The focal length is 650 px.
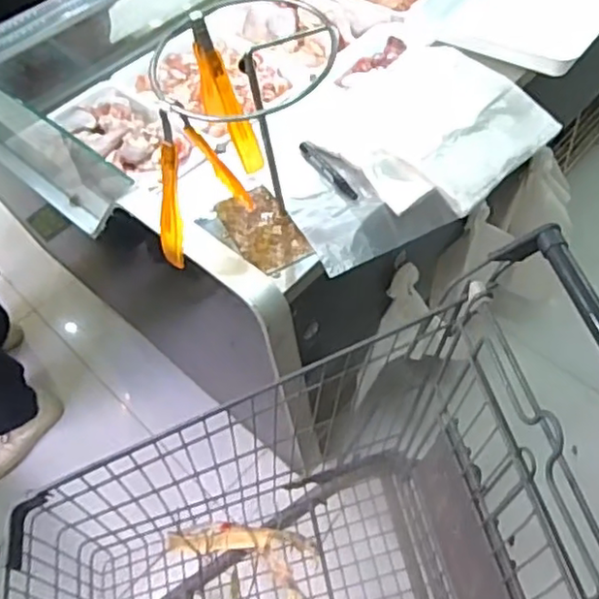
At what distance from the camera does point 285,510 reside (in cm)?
110.9

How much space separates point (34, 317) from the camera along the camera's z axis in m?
1.904

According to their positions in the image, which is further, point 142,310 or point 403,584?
point 142,310

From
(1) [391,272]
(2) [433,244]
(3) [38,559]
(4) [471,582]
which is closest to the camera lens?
(4) [471,582]

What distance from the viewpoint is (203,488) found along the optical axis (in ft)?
3.257

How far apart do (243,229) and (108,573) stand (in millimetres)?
573

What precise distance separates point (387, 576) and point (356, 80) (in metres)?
0.791

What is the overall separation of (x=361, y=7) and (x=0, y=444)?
1376mm

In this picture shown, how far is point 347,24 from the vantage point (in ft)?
5.059

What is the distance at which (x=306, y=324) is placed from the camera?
0.965 m

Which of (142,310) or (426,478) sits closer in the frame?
(426,478)

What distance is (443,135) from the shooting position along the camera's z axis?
921 millimetres

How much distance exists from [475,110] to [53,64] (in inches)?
40.67

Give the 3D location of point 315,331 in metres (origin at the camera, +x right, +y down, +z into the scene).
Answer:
(0.026, 0.047, 0.993)

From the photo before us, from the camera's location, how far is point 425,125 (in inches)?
37.14

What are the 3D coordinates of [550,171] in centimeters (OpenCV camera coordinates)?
(54.3, -27.8, 135.3)

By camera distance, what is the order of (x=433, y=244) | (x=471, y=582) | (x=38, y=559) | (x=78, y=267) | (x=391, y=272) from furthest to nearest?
1. (x=78, y=267)
2. (x=433, y=244)
3. (x=391, y=272)
4. (x=38, y=559)
5. (x=471, y=582)

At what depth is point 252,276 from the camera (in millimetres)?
791

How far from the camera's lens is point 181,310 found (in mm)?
1835

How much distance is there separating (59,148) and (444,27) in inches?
30.83

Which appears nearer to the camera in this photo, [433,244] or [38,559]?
[38,559]

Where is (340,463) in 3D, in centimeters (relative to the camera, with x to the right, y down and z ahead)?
(7.1, 26.9, 110.0)

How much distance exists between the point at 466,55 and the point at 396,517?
774 millimetres
